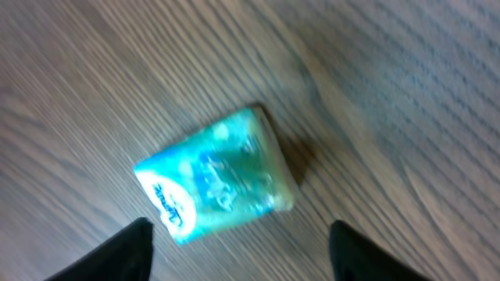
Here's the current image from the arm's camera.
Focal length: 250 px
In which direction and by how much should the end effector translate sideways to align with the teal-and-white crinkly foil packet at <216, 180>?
Left by 0.015 m
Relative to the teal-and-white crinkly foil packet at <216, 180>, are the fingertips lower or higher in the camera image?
Lower
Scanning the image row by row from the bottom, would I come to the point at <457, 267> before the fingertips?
Yes
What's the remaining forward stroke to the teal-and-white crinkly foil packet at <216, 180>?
0.029 m
